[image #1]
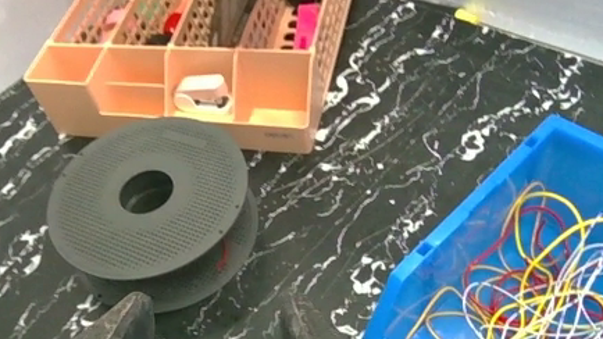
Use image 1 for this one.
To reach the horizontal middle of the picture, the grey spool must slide right.
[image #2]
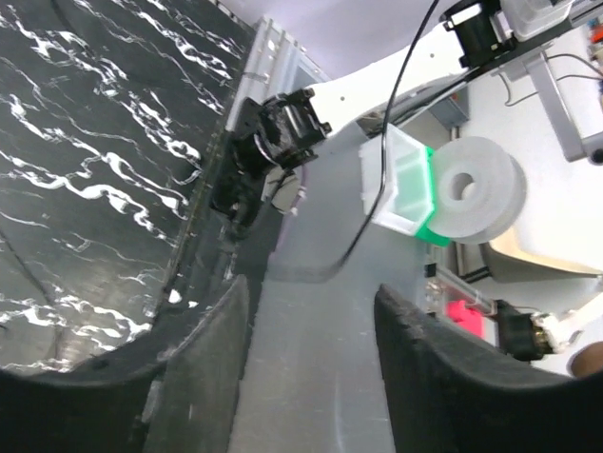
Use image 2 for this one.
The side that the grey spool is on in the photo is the right.
